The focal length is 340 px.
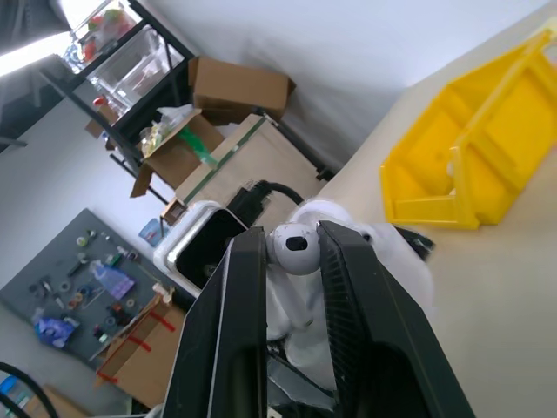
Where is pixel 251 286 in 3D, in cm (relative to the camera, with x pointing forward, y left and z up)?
(6.8, 0.4, -1.5)

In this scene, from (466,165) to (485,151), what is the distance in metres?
0.023

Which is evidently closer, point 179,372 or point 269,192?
point 179,372

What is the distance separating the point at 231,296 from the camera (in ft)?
0.218

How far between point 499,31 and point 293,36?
0.530m

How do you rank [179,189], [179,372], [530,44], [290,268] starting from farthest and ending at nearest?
[179,189]
[530,44]
[290,268]
[179,372]

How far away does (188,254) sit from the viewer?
16.4 cm

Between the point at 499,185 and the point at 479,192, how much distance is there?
0.070 feet

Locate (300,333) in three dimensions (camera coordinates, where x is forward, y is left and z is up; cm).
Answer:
(11.5, -0.9, -4.2)

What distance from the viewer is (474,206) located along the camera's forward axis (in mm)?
281

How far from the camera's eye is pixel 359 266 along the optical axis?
72 millimetres

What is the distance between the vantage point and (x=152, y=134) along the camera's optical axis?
0.969 meters

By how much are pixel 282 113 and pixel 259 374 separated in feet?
3.409

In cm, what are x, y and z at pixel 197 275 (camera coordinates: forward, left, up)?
(16.7, 3.7, -3.3)

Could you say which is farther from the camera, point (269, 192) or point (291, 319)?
point (269, 192)

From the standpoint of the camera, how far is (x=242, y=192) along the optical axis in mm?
197

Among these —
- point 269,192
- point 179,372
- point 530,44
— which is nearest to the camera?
point 179,372

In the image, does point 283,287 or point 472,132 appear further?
point 472,132

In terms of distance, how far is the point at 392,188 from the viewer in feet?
1.240

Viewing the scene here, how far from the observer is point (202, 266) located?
16.9cm

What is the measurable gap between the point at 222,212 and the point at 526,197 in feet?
0.857

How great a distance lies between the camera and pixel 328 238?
87 millimetres

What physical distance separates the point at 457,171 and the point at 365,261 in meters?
0.244
